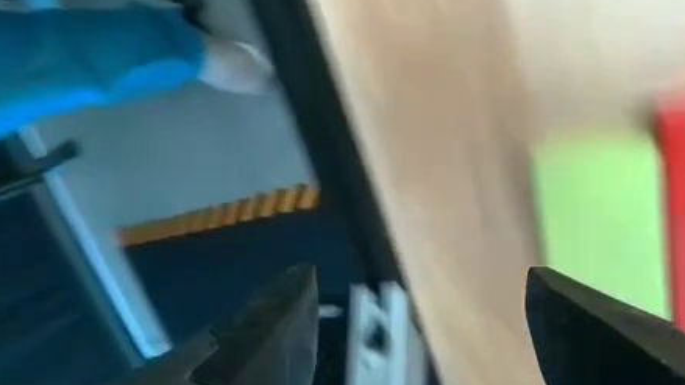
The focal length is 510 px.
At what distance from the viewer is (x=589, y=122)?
0.126m

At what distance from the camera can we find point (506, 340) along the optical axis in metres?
0.164

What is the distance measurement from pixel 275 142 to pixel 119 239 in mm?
794

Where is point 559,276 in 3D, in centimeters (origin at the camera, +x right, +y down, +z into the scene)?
(4.2, 1.6, 9.4)

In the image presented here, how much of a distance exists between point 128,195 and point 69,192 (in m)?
0.247

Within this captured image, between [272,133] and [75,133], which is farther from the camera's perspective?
[75,133]

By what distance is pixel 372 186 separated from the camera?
0.547 feet

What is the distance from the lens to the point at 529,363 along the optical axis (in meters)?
0.164

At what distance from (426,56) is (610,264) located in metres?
0.075

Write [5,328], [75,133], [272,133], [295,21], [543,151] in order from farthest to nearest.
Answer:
1. [75,133]
2. [5,328]
3. [272,133]
4. [295,21]
5. [543,151]

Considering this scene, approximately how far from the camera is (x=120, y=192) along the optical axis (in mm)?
1663

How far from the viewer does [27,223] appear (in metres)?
1.571

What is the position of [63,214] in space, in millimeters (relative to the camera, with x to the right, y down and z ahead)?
(-894, 71, 1673)

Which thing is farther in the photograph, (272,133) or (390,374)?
(272,133)

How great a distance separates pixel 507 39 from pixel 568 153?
0.034m

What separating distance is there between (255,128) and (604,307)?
4.163ft

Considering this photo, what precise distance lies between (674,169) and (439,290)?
0.083 meters

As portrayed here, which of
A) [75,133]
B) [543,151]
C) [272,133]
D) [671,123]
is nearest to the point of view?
[671,123]

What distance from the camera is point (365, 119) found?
0.518ft

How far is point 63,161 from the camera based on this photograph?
1.679 metres

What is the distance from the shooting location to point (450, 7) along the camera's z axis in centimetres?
13.2

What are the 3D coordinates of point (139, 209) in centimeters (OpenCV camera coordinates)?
(-64.7, 5.6, 165.7)
